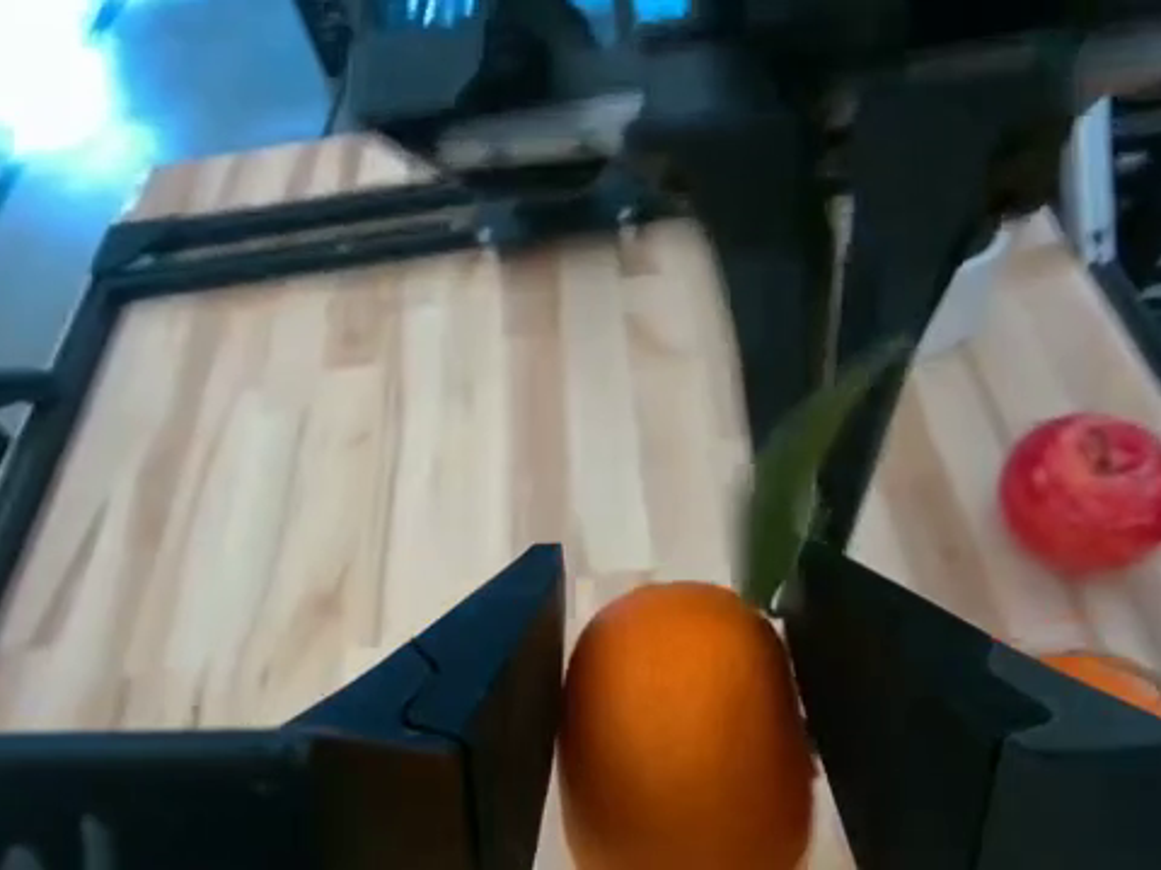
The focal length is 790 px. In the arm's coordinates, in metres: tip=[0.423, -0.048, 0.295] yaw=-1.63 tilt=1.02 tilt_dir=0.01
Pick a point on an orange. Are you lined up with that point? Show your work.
Orange: at (683, 704)
Where the gripper would land, going straight down: (674, 579)
Offset right in the picture ≈ 0.000 m
Offset up in the picture ≈ -0.021 m
Picture right, in the arm's axes = (cos(yaw), sin(yaw)) = (cos(-1.63), sin(-1.63)) = (-0.059, -0.998)
Picture up, in the arm's axes = (-sin(yaw), cos(yaw)) = (0.998, -0.059)
Move = offset right * picture right + offset up * picture up = 0.000 * (-0.059, -0.998) + (-0.021) * (0.998, -0.059) = (-0.021, 0.001) m
Target = tip + move = (0.423, -0.048) + (-0.021, 0.001) = (0.402, -0.047) m
Length of the move = sqrt((-0.021)^2 + 0.001^2) = 0.021 m
Lined up (within 0.02 m)? 0.021 >= 0.02, so no
